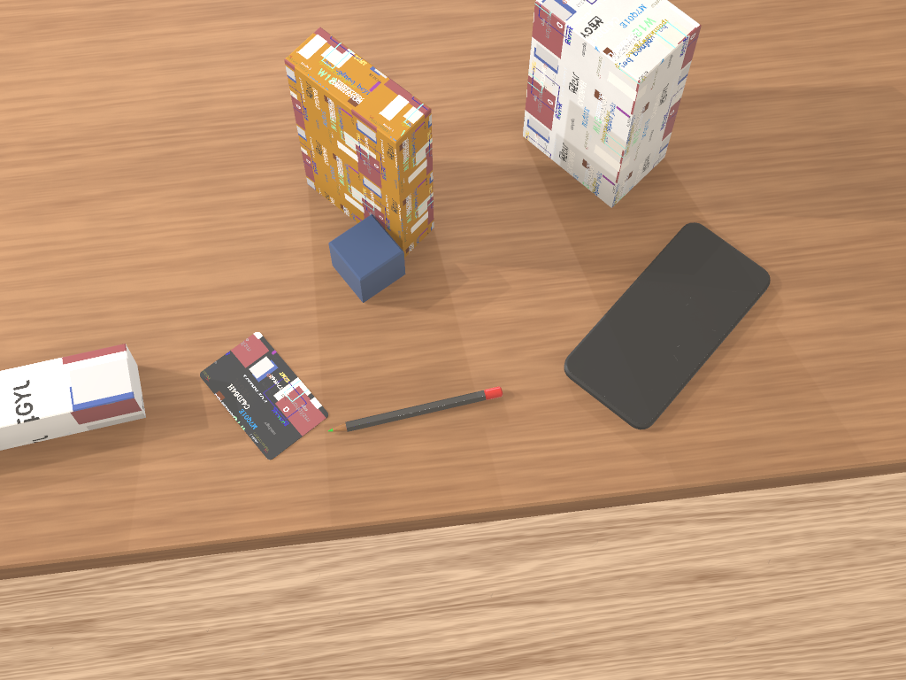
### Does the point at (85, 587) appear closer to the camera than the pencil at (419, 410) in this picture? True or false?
False.

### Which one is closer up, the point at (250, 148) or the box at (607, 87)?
The box at (607, 87).

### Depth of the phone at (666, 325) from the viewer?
Approx. 98.7 cm.

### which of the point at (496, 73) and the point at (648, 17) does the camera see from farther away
The point at (496, 73).

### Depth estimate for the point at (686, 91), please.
Approx. 107.7 cm.

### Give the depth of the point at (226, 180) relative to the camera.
Approx. 104.4 cm.

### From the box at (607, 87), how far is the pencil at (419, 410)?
Approx. 25.9 cm.

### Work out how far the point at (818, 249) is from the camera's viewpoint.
Approx. 102.1 cm.

